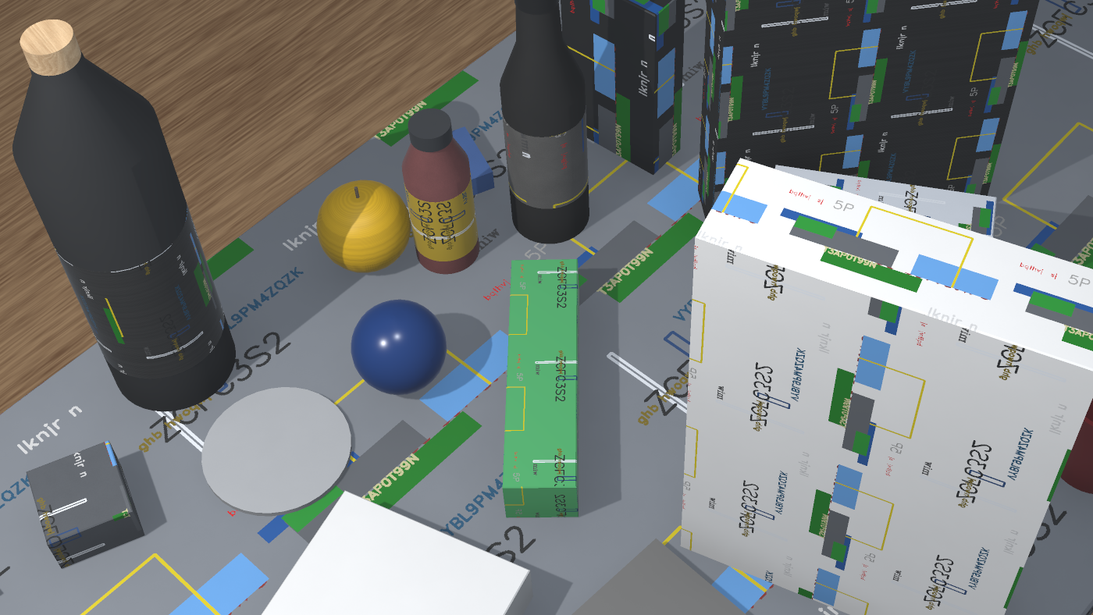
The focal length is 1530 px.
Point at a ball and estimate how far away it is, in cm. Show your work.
Pixel: (398, 346)
Edges: (350, 347), (446, 347)
Apparent size = 446 - 350 = 96 px
Physical size ~ 6.5 cm
Depth = focal length * physical size / apparent size = 1530 * 6.5 / 96 = 103.6 cm
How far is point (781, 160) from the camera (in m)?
1.097
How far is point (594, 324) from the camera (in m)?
1.117
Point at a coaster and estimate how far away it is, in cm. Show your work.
Pixel: (276, 451)
Edges: (206, 479), (347, 423)
Apparent size = sqrt((347 - 206)**2 + (479 - 423)**2) = 152 px
Physical size ~ 10.3 cm
Depth = focal length * physical size / apparent size = 1530 * 10.3 / 152 = 103.7 cm
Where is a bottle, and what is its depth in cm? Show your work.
Pixel: (120, 225)
Edges: (52, 242), (180, 184)
Apparent size = sqrt((180 - 52)**2 + (242 - 184)**2) = 141 px
Physical size ~ 8.6 cm
Depth = focal length * physical size / apparent size = 1530 * 8.6 / 141 = 93.3 cm
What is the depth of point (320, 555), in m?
0.967
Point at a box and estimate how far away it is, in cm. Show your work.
Pixel: (84, 504)
Edges: (65, 456), (102, 552)
Apparent size = sqrt((102 - 65)**2 + (552 - 456)**2) = 103 px
Physical size ~ 6.9 cm
Depth = focal length * physical size / apparent size = 1530 * 6.9 / 103 = 102.5 cm
